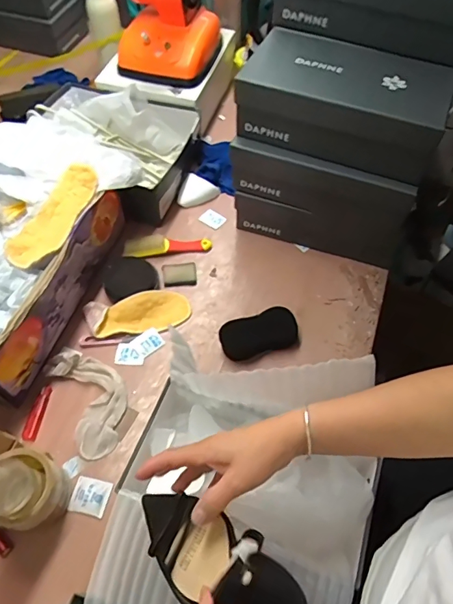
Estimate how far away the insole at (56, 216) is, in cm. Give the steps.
Opposite edges: (95, 171), (15, 266)
Real size parallel to the image plane ≈ 19.0 cm
Apparent size = √((95 − 15)² + (266 − 171)²) = 124 px
Focal length ≈ 450 px
Depth = focal length × real size ÷ apparent size = 450 × 19.0 ÷ 124 = 69.0 cm
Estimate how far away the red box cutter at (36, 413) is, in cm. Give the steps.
Opposite edges: (47, 385), (27, 441)
Real size parallel to the image plane ≈ 8.9 cm
Apparent size = √((47 − 27)² + (441 − 385)²) = 59 px
Depth = focal length × real size ÷ apparent size = 450 × 8.9 ÷ 59 = 67.9 cm
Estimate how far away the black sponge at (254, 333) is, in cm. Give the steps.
Opposite edges: (221, 345), (297, 323)
Real size parallel to the image plane ≈ 13.0 cm
Apparent size = √((297 − 221)² + (345 − 323)²) = 79 px
Depth = focal length × real size ÷ apparent size = 450 × 13.0 ÷ 79 = 74.1 cm
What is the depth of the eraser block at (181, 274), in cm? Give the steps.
Opposite edges: (162, 274), (196, 274)
Real size parallel to the image plane ≈ 6.3 cm
Apparent size = 196 − 162 = 34 px
Depth = focal length × real size ÷ apparent size = 450 × 6.3 ÷ 34 = 83.4 cm
